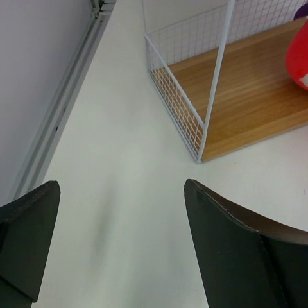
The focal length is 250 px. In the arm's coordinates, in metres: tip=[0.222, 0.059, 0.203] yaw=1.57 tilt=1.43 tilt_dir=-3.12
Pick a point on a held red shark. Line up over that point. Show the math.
Held red shark: pixel (305, 55)
Spot straight below the gripper: (147, 250)
Gap right in the image ~ 0.215 m
Gap up in the image ~ 0.207 m
Image right, in the arm's axes = (cos(yaw), sin(yaw)) = (cos(1.57), sin(1.57)) = (0.001, 1.000)
Image up, in the arm's axes = (-sin(yaw), cos(yaw)) = (-1.000, 0.001)
Move = gap right * image right + gap up * image up = 0.215 * (0.001, 1.000) + 0.207 * (-1.000, 0.001) = (-0.207, 0.215) m
Goal = tip + move = (0.222, 0.059) + (-0.207, 0.215) = (0.015, 0.274) m
Distance to move = sqrt((-0.207)**2 + 0.215**2) = 0.298 m
Lined up to begin with (within 0.02 m)? 0.298 >= 0.02, so no
